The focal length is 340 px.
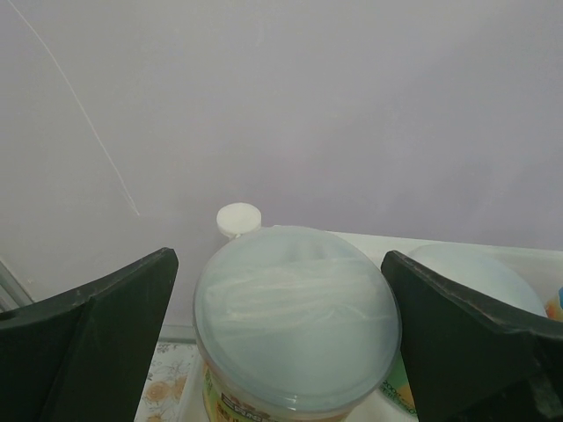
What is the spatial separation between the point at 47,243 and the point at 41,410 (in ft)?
1.469

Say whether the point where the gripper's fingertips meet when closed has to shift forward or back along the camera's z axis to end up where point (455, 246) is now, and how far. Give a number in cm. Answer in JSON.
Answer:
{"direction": "forward", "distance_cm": 2.7}

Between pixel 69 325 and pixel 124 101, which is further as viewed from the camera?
pixel 124 101

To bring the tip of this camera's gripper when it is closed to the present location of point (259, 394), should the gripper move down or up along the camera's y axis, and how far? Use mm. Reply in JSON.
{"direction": "down", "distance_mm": 32}

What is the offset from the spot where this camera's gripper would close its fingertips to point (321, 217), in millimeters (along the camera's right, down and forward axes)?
(45, -17, 231)

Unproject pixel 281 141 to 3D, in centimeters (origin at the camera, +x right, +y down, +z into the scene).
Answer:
(-0.2, -7.0, 32.2)

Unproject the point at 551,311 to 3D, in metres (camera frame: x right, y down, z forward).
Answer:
(0.144, 0.052, 0.183)

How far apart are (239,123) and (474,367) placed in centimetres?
27.8

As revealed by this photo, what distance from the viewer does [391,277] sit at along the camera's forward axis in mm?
138

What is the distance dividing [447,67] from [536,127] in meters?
0.104

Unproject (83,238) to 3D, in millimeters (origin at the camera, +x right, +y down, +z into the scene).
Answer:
(-255, 29, 431)

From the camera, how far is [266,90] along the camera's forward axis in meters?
0.292

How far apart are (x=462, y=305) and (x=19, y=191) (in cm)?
46.0

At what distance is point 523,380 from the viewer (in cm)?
6.2

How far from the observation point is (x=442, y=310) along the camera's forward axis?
94 millimetres

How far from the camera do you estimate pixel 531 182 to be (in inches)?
13.17

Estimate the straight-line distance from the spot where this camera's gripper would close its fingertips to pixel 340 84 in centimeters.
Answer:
19.4

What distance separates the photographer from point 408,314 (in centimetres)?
12.0

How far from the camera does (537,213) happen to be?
358 mm

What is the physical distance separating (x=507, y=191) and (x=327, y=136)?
19.3cm

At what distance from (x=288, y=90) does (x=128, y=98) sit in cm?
14.4

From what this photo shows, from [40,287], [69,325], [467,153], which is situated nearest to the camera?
[69,325]

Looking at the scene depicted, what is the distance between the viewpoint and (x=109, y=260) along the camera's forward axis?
45.5 centimetres

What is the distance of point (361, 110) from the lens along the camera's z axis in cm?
29.8

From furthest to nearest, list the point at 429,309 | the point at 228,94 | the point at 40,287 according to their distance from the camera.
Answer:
the point at 40,287 > the point at 228,94 > the point at 429,309

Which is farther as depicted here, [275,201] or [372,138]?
[275,201]

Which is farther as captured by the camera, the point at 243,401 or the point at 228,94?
the point at 228,94
